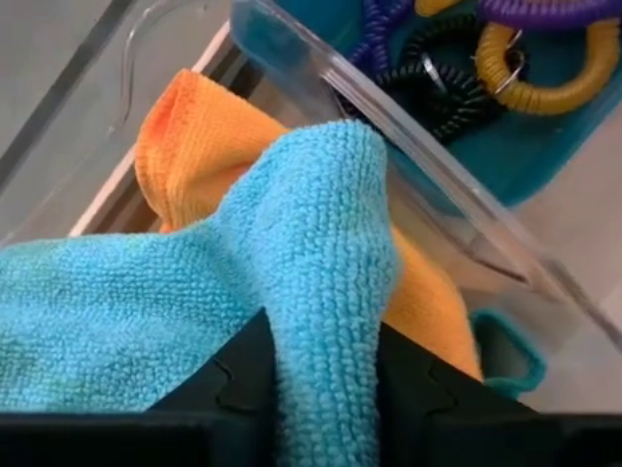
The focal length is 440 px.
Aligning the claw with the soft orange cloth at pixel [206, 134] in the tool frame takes 0.030 m left and 0.042 m up.
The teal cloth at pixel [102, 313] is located 0.053 m from the end effector's fingertips.
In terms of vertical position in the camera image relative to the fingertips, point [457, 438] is further down.
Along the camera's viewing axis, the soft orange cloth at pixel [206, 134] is 0.132 m out.
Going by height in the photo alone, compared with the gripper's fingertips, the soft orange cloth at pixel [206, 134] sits higher.
